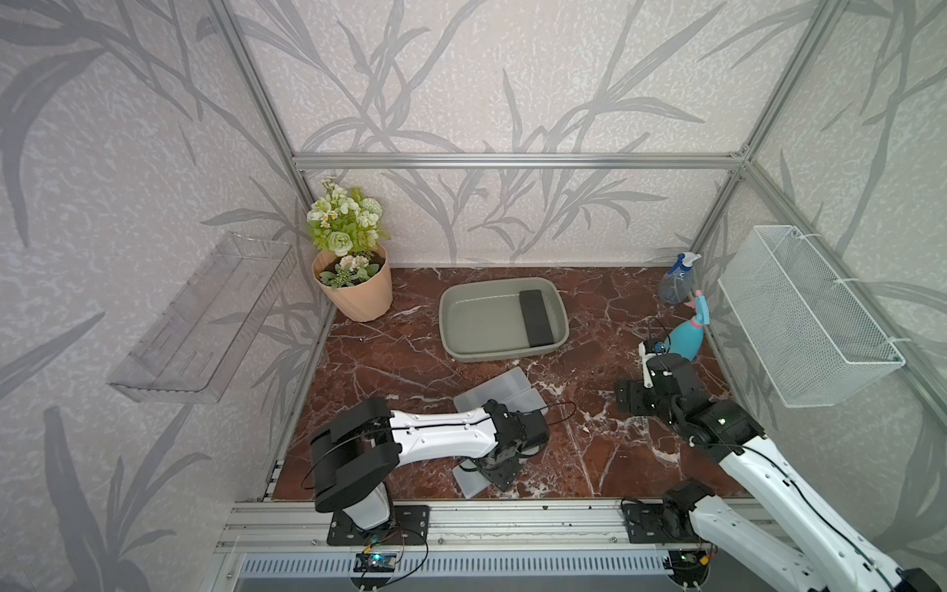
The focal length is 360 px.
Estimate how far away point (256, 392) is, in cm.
85.5
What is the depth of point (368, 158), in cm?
95.6
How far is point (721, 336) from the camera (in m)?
1.10
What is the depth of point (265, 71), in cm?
81.1
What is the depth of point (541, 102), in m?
0.88
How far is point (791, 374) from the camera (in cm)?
82.5
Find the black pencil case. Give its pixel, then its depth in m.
(535, 315), 1.093 m
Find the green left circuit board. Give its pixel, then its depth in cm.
(364, 562), 72.6 cm
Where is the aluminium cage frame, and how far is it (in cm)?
(243, 525), 76.3 cm
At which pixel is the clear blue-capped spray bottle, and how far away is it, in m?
(674, 287), 1.164 m
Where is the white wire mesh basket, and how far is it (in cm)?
(820, 349), 61.9 cm
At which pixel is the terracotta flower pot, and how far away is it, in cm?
(364, 301), 97.9 cm
